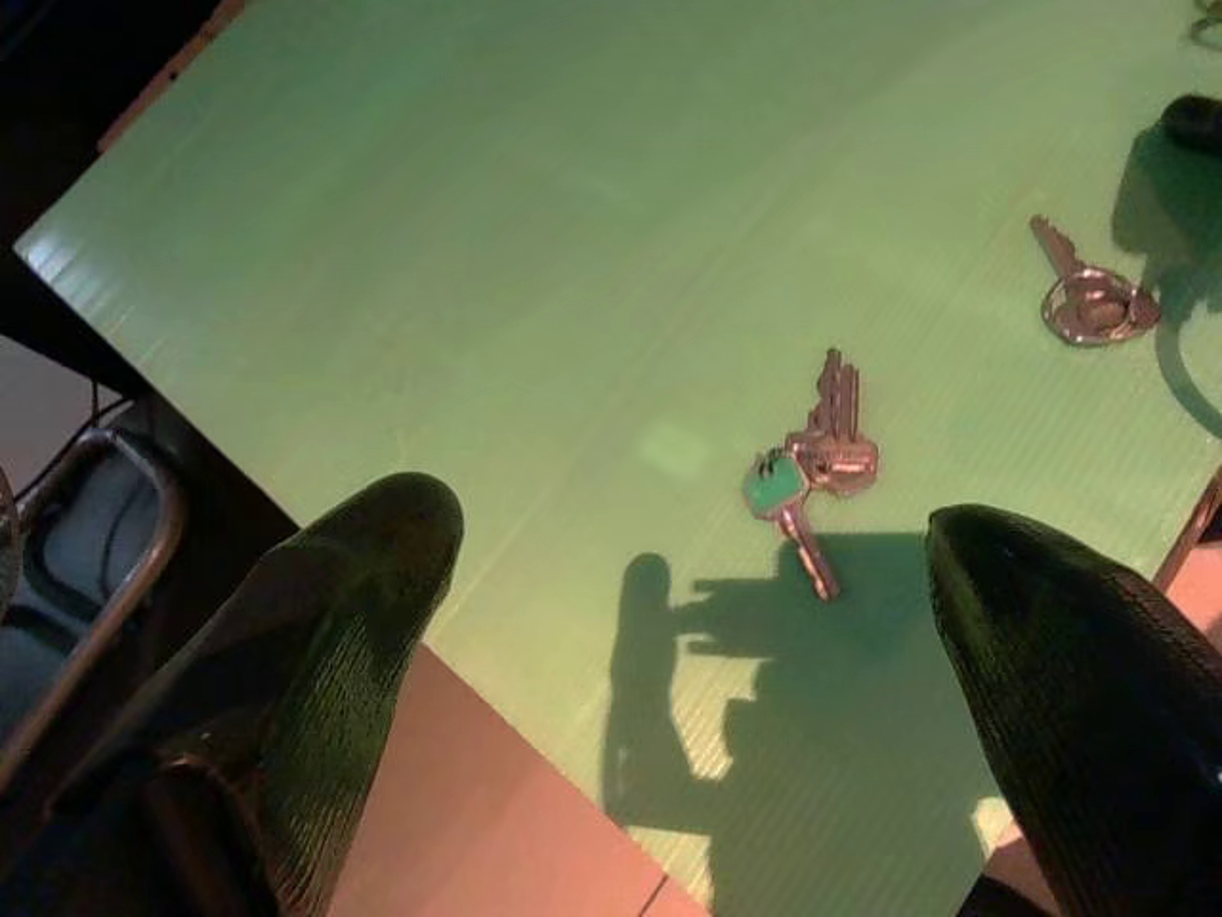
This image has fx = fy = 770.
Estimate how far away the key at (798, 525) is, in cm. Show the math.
Physical size ~ 4.6 cm
Edge pixels: (758, 460), (839, 590)
Apparent size = sqrt((839 - 758)**2 + (590 - 460)**2) = 153 px
Distance from the camera = focal length * physical size / apparent size = 770 * 4.6 / 153 = 23.2 cm
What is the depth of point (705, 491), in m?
0.24
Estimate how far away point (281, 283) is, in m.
0.36
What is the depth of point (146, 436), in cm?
70.5
